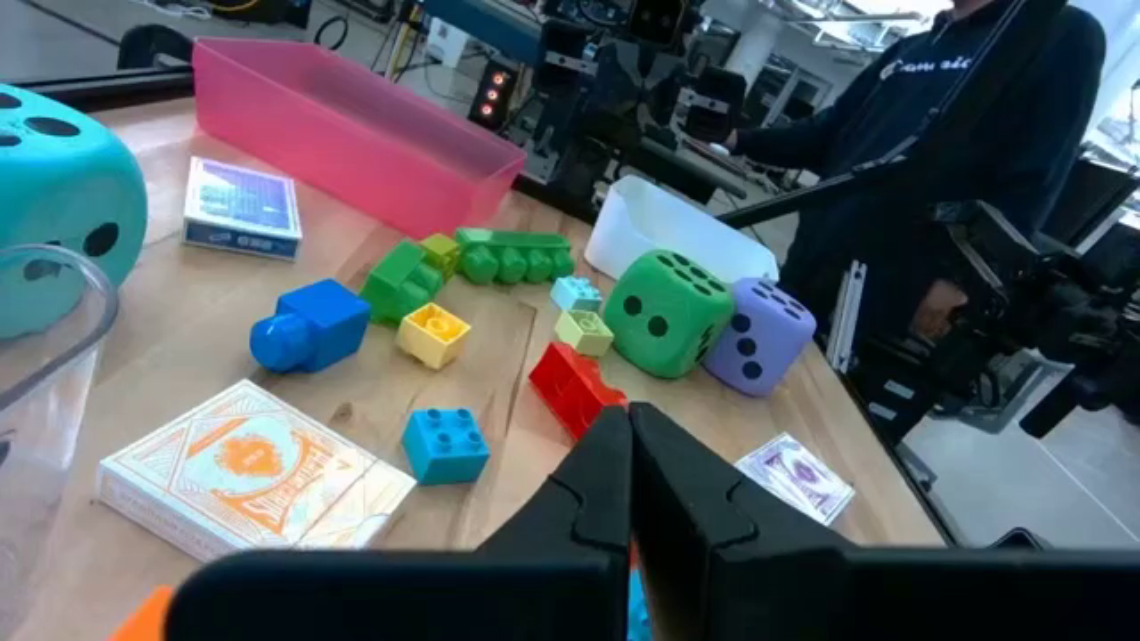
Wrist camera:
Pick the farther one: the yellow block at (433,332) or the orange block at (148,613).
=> The yellow block.
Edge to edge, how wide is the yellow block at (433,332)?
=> 1.4 in.
